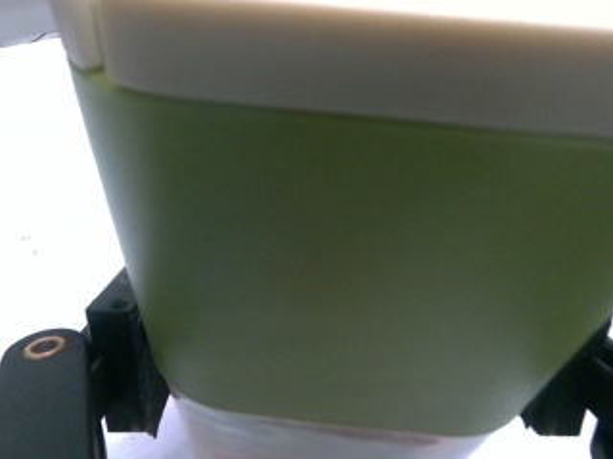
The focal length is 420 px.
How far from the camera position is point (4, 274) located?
16.1 cm

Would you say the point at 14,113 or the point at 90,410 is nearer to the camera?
the point at 90,410

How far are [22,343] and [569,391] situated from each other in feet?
0.313

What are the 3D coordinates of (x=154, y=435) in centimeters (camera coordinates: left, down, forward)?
(3.0, 4.0, 7.9)

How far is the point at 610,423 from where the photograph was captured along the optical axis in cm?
7.1

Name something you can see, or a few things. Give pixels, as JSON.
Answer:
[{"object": "green box", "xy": [376, 266]}]

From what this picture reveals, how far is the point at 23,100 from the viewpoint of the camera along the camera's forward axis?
0.869ft

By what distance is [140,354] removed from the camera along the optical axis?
0.073 metres

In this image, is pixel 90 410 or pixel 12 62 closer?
pixel 90 410

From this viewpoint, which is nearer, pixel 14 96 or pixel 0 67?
pixel 14 96

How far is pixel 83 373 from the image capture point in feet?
0.194

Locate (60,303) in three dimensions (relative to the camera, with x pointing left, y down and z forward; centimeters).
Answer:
(9.4, 2.8, 15.4)

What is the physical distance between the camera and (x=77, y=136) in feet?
0.782

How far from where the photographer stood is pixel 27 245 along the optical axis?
6.82 inches

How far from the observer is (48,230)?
0.593 feet

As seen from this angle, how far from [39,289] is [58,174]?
0.079m

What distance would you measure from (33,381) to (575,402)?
91 mm
